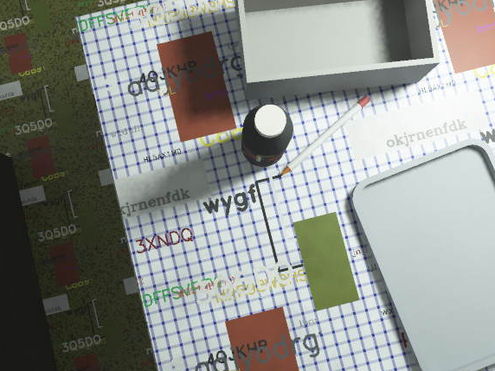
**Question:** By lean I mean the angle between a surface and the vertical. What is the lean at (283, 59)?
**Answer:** 90°

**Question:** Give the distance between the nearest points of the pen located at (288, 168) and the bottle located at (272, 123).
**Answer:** 1.0cm

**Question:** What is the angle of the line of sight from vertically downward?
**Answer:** 6°

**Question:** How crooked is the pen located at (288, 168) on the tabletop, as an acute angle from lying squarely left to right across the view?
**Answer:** 42°

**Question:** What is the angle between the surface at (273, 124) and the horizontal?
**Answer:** 0°

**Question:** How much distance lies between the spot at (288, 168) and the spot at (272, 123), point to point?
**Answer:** 14.7cm

